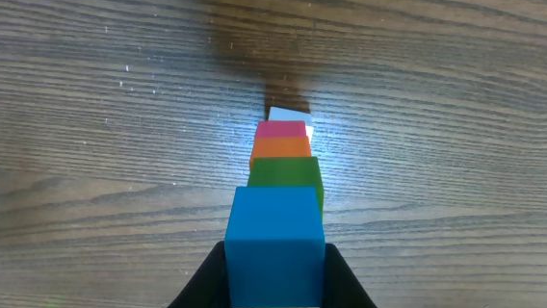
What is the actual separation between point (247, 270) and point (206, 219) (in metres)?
0.16

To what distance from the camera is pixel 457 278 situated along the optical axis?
9.83 inches

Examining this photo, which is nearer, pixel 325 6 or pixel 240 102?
pixel 325 6

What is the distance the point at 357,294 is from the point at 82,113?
0.688 feet

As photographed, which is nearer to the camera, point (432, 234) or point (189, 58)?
point (189, 58)

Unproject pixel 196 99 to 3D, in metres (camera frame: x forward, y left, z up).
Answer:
(0.202, 0.048, 0.034)

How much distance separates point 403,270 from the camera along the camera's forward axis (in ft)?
0.82

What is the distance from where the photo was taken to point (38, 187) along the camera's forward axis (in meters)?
0.23

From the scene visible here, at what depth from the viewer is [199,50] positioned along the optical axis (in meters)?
0.19

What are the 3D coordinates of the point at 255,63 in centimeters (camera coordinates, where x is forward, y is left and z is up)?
(19.2, 1.1, 5.5)

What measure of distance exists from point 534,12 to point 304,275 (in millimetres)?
200

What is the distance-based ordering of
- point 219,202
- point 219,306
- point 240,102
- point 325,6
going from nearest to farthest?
point 219,306 < point 325,6 < point 240,102 < point 219,202

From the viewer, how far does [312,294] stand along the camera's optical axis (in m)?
0.08

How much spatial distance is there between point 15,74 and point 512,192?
0.34 metres

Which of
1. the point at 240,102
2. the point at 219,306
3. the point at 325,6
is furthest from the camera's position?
the point at 240,102

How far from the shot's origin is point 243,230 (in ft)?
0.27

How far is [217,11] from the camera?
0.596 ft

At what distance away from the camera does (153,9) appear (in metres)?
0.18

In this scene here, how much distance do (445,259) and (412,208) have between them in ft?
0.19

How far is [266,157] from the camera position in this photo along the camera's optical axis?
12.7 centimetres

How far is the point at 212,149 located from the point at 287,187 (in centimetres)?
12.2

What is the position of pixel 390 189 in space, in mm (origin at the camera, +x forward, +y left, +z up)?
(221, -83, -25)
